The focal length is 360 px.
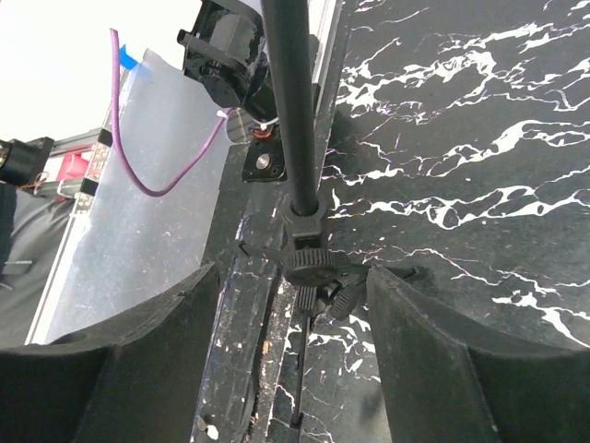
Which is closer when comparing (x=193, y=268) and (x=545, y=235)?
(x=545, y=235)

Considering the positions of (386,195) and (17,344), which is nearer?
(386,195)

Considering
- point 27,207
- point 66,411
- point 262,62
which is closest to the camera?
point 66,411

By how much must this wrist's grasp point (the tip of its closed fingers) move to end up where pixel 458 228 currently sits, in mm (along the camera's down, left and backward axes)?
(-17, -132, -139)

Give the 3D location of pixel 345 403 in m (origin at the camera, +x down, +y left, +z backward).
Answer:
(0.149, -0.042, -0.300)

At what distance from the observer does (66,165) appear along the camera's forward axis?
0.85 meters

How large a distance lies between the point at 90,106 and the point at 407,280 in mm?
908

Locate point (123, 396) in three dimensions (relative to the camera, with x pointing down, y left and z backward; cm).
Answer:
(3.3, 3.3, -6.9)

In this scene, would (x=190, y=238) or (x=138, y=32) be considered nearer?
(x=138, y=32)

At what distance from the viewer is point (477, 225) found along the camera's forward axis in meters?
0.28

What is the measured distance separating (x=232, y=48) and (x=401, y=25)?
18.5 cm

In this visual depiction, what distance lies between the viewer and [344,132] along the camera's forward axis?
387 mm

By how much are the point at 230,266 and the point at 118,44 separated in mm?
251

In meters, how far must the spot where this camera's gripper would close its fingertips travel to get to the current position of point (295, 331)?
0.22

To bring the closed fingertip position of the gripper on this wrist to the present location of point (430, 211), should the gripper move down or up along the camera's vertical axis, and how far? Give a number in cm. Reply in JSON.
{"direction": "up", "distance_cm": 3.1}

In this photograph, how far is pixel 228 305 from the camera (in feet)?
1.36

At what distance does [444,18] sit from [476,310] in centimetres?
28.2

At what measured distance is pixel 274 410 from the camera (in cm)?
33.7

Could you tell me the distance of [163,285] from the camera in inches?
19.35

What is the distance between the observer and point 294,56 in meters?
0.08

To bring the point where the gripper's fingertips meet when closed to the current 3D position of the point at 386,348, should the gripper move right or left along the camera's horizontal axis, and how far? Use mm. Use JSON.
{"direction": "right", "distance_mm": 31}

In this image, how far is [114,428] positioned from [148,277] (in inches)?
19.11

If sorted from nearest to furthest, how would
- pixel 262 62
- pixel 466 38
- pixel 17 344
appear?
pixel 466 38
pixel 262 62
pixel 17 344

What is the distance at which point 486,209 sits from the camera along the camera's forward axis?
281mm

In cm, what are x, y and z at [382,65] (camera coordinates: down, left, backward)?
(-17.1, -9.2, -38.3)

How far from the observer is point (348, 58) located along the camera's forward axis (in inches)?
16.35

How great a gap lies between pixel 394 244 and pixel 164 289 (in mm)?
323
